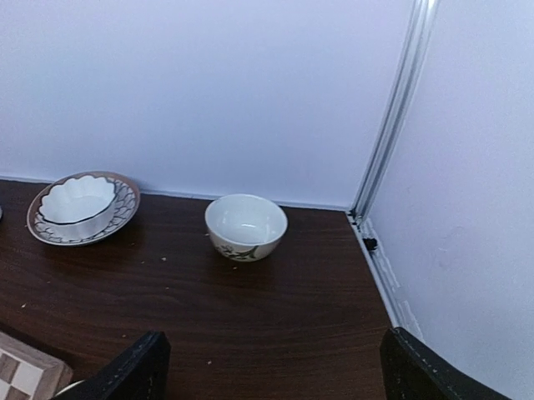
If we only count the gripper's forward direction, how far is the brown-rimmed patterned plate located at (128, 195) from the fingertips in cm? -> 34.0 cm
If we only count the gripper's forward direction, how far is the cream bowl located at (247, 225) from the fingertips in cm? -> 32.9 cm
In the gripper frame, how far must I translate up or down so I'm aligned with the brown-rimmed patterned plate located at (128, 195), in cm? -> down by 8.5 cm
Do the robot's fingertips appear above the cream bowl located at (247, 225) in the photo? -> no
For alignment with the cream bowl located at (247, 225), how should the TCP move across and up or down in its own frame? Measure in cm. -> left by 4.1 cm and down by 13.2 cm
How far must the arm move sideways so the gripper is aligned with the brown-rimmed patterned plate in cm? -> left by 24.4 cm
